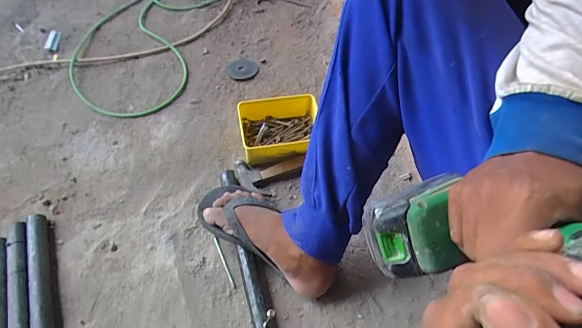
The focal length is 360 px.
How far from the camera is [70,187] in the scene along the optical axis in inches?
27.24

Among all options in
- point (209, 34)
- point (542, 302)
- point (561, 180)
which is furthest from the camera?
point (209, 34)

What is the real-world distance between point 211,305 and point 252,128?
33.3 centimetres

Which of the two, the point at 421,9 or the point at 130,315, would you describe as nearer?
the point at 421,9

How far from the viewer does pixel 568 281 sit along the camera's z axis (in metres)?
0.163

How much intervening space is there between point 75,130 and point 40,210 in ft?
0.616

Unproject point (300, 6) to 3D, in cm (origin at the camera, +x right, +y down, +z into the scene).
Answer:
(2.7, -43.9, 100.3)

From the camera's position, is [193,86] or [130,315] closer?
[130,315]

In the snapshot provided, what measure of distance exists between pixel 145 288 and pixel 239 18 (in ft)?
2.337

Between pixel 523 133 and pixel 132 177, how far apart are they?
0.649 metres

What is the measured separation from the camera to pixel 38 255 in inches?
23.43

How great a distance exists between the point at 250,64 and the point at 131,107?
28.8 cm

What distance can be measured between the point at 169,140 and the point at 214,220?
24.7cm

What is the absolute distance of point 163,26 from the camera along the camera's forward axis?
952mm

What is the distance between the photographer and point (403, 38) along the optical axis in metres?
0.390

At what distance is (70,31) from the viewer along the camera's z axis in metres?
0.945

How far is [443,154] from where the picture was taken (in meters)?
0.388

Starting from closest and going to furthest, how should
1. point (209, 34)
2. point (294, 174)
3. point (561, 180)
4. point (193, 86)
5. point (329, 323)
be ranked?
point (561, 180) < point (329, 323) < point (294, 174) < point (193, 86) < point (209, 34)

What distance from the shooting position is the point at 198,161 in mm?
723

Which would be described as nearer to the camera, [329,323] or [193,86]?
[329,323]

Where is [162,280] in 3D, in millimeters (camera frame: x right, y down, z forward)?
(-213, 193, 595)

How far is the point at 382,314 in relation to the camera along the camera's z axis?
22.33 inches

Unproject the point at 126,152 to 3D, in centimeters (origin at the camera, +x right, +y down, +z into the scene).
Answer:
(-33.2, -2.3, 72.8)
